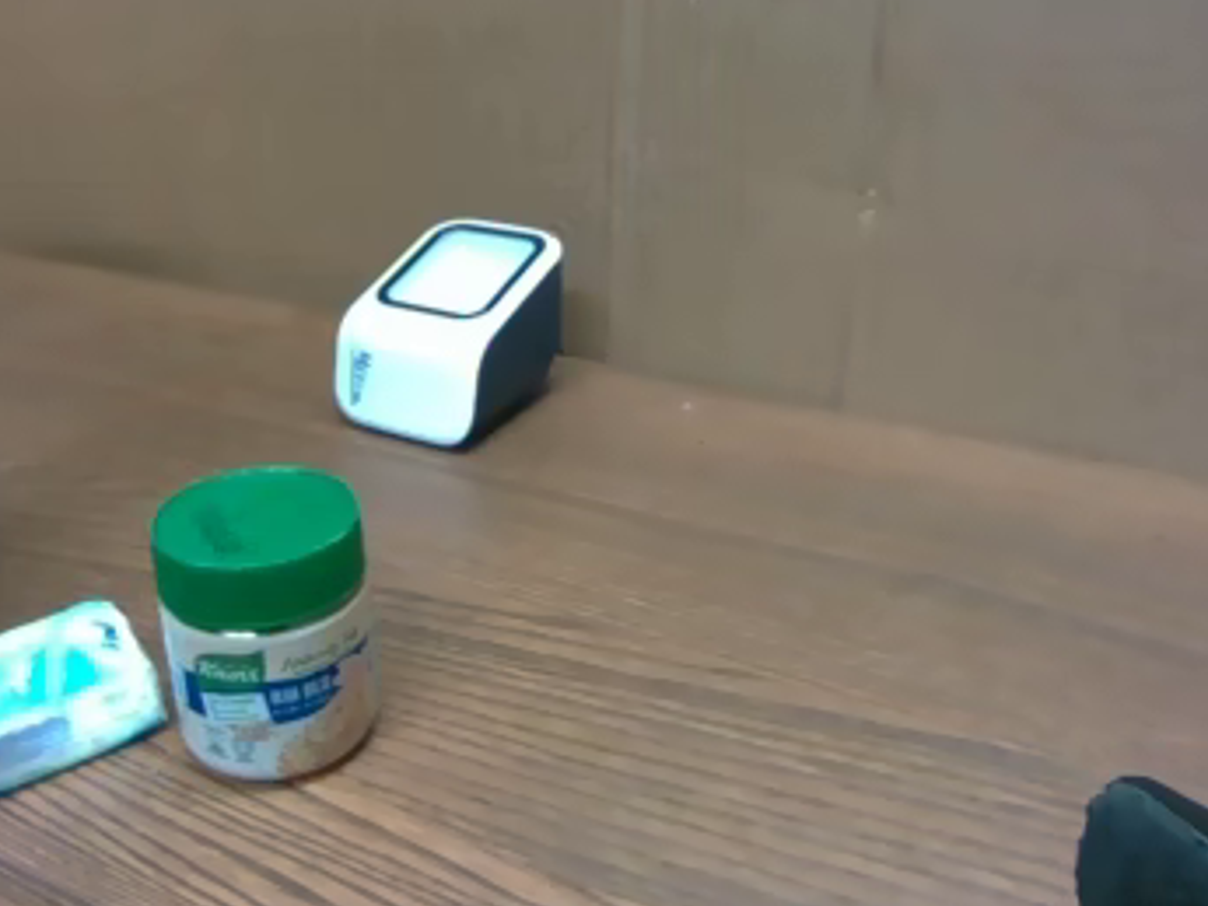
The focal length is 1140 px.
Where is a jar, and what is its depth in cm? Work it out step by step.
Pixel: (257, 529)
Opposite edges: (247, 468), (290, 773)
Size in pixels = √((290 - 247)² + (773 - 468)²) = 308 px
True size ≈ 10.0 cm
Depth = focal length · true size / size in pixels = 1140 · 10.0 / 308 = 37.0 cm
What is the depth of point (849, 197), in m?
0.607
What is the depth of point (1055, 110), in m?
0.545
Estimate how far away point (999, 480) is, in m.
0.565
